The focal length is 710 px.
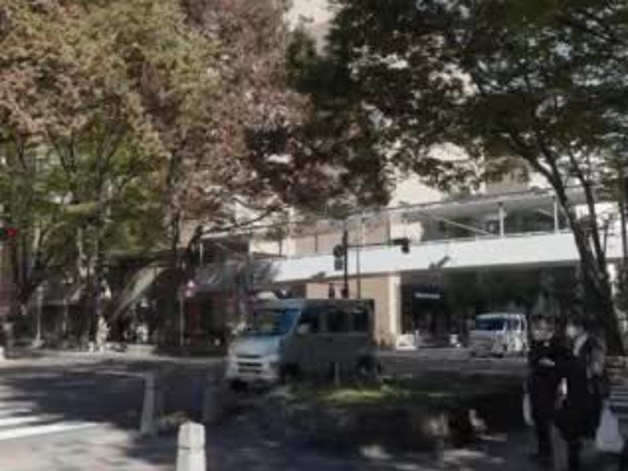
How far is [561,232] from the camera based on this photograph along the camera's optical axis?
3398cm

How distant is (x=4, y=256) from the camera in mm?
39280

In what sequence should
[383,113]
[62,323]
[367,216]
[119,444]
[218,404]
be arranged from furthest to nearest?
[62,323]
[367,216]
[383,113]
[218,404]
[119,444]

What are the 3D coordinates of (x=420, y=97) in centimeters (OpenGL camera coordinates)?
(231, 299, -1558)

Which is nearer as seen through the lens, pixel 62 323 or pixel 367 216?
pixel 367 216

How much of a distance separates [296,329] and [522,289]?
93.3 feet

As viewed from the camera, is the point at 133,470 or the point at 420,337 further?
the point at 420,337

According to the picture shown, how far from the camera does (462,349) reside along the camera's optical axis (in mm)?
37425

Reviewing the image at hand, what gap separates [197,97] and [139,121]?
2720 mm

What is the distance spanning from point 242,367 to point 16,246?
19.3 meters

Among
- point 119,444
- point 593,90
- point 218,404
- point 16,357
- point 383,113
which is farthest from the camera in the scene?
point 16,357

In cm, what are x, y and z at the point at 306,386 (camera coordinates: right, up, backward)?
(-13, -234, -1095)

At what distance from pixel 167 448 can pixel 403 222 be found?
36200mm

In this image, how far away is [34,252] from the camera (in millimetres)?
31120

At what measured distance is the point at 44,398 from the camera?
13.0m

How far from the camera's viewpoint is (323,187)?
24.3m

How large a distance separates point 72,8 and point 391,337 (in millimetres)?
25196

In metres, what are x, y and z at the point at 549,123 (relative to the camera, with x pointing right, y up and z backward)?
(4.40, 2.09, -13.51)

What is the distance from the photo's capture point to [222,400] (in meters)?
10.8

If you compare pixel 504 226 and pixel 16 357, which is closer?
pixel 16 357

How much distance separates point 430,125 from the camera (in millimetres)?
15543

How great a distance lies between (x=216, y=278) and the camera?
43085 millimetres

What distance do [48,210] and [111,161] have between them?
130 inches
